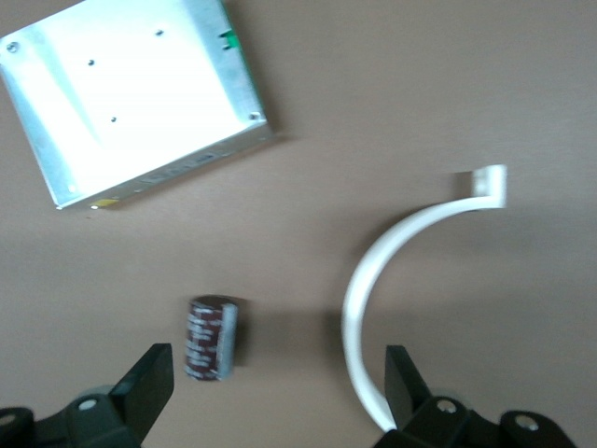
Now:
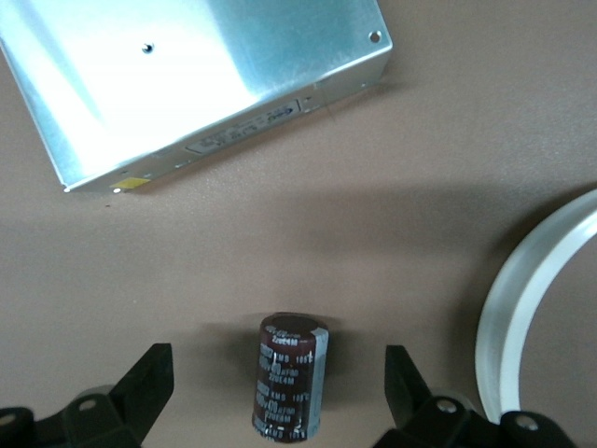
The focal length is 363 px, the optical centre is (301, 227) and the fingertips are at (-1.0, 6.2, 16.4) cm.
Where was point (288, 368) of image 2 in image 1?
[205, 329]
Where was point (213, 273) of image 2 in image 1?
[162, 266]
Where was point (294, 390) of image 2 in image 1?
[209, 344]
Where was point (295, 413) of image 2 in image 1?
[210, 361]
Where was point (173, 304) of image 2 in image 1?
[133, 289]
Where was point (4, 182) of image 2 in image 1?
[13, 200]
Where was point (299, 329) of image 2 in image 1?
[214, 303]
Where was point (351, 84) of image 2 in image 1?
[251, 139]
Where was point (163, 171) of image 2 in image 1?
[127, 194]
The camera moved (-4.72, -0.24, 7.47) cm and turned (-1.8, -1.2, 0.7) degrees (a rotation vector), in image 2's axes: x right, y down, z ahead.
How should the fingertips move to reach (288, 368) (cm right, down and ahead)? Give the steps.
Match in image 1: (205, 329)
Lens distortion: small
With the camera's turn undone = (205, 329) rotated by (1.8, 1.2, -0.7) degrees = (215, 317)
Shift in x = 215 − 288 = -73 px
Pixels from centre = 215 − 301 = -86 px
Depth = (focal length × move right − pixels from centre × move ahead) / shift = (363 × (-4.72) − (-86) × 7.47) / (-73) = (-1713.36 − (-642.42)) / (-73) = -1070.94 / (-73) = 14.7 cm
Right of the camera = (x − centre x) × depth / focal length = (288 − 301) × 14.7 / 363 = -0.5 cm
Down from the camera = (y − centre y) × depth / focal length = (368 − 227) × 14.7 / 363 = 5.7 cm
Offset = (right, down, depth) − fingertips = (-0.5, 5.7, 14.7) − (-1.0, 6.2, 16.4) = (0.5, -0.5, -1.7) cm
Between the fingers? yes
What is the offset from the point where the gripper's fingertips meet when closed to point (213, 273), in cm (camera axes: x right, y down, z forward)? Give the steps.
Match in image 1: (162, 266)
Lens distortion: small
With the camera's turn undone = (162, 266) rotated by (1.8, 1.2, -0.7) degrees = (171, 256)
Shift in x = 171 − 213 = -42 px
Pixels from centre = 171 − 301 = -130 px
Depth = (focal length × move right − pixels from centre × move ahead) / shift = (363 × (-4.72) − (-130) × 7.47) / (-42) = (-1713.36 − (-971.1)) / (-42) = -742.26 / (-42) = 17.7 cm
Right of the camera = (x − centre x) × depth / focal length = (213 − 301) × 17.7 / 363 = -4.3 cm
Down from the camera = (y − centre y) × depth / focal length = (273 − 227) × 17.7 / 363 = 2.2 cm
Offset = (right, down, depth) − fingertips = (-4.3, 2.2, 17.7) − (-1.0, 6.2, 16.4) = (-3.3, -4.0, 1.3) cm
Between the fingers? no
